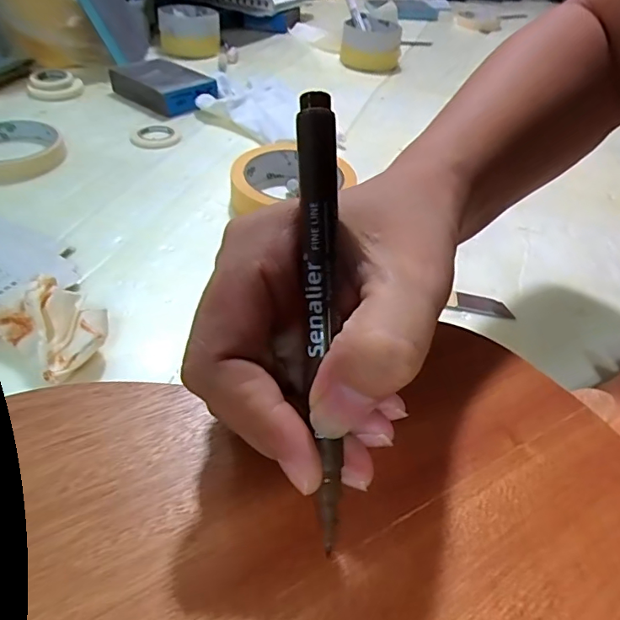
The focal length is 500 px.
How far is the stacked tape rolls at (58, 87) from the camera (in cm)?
55.2
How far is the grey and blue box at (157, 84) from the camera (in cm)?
55.5
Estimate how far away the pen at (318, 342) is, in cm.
13.5
